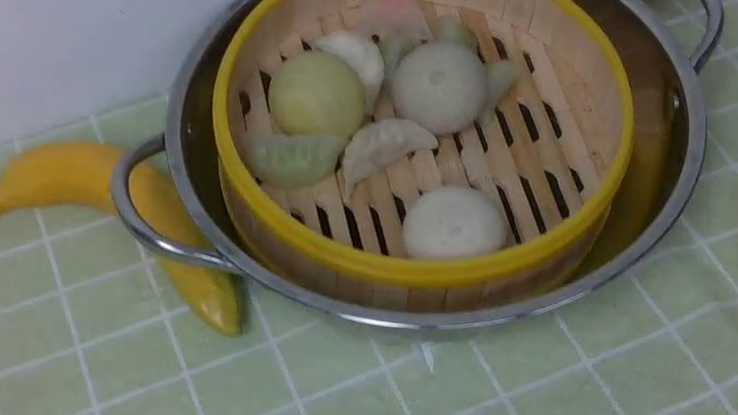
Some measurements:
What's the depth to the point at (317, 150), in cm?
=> Roughly 50.8 centimeters.
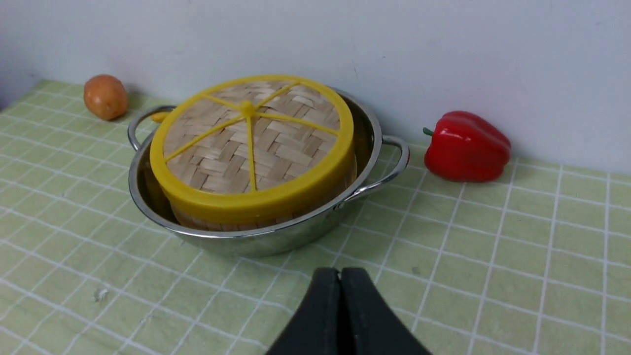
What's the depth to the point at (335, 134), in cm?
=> Roughly 47.9 centimeters.
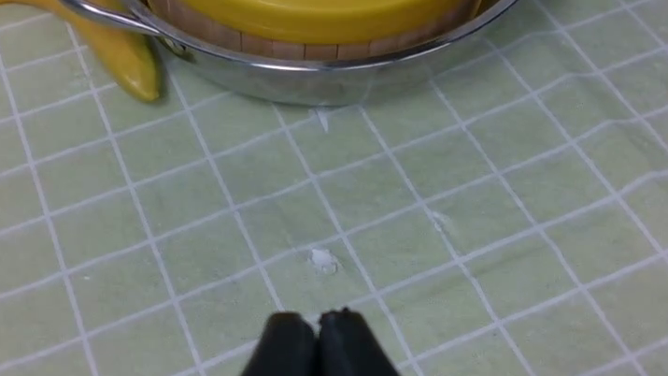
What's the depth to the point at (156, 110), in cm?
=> Roughly 49.9 centimeters.
